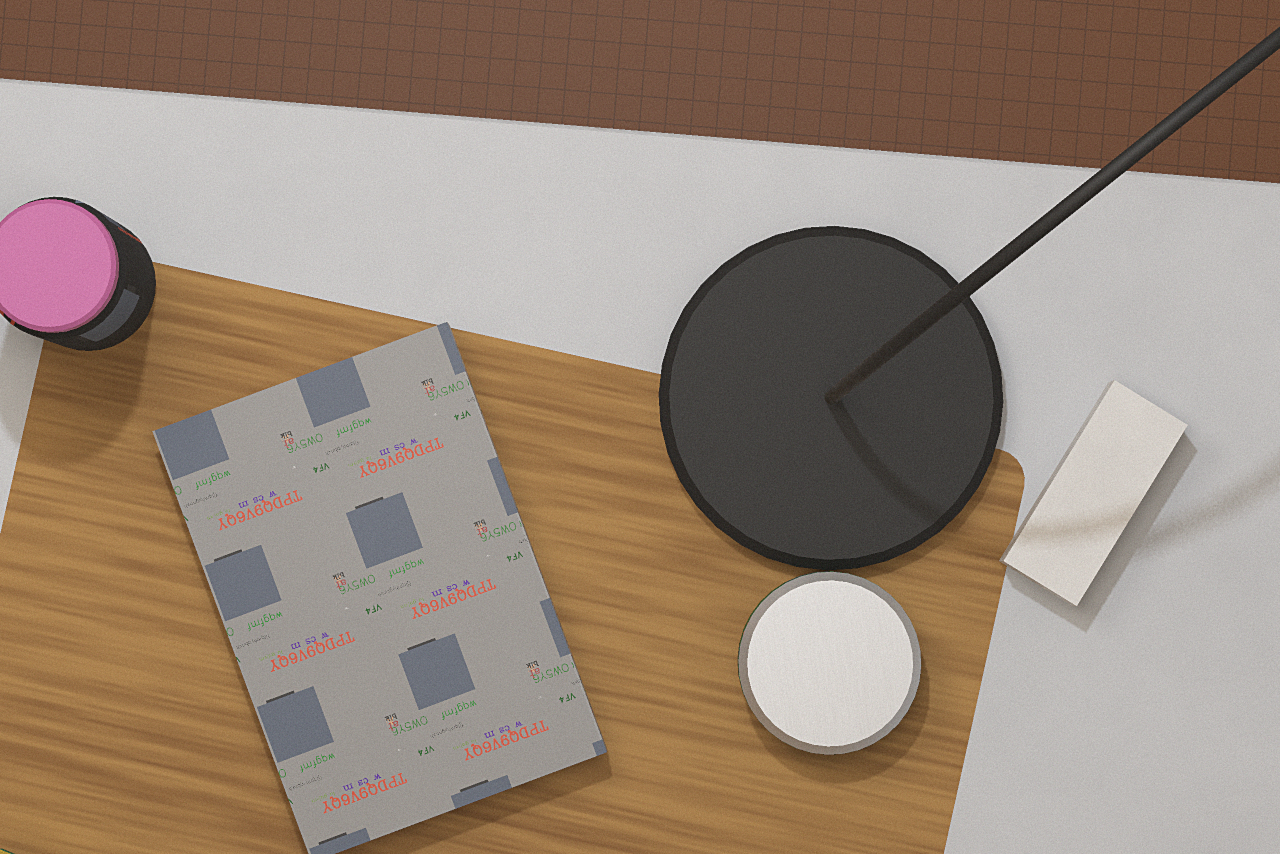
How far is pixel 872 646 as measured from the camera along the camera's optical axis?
6.914 ft

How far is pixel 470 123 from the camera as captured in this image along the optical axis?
2150 millimetres

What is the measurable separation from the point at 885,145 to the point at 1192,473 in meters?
0.839

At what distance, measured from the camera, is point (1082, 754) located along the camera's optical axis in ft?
7.024

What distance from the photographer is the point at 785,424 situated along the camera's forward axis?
212.7cm

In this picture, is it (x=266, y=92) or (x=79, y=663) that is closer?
(x=79, y=663)

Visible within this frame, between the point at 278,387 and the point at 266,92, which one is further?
the point at 266,92

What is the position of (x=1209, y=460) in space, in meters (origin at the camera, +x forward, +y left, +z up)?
(2.145, -0.269, -0.016)

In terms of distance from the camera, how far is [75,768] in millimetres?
2142

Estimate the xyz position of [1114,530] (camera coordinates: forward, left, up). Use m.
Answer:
(2.114, -0.221, -0.048)

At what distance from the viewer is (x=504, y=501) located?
6.948 feet

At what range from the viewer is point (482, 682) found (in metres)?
2.116

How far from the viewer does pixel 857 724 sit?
210.6 cm

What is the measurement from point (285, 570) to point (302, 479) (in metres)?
0.043

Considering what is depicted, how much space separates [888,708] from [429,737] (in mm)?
214

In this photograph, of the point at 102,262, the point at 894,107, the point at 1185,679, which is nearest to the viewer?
the point at 102,262
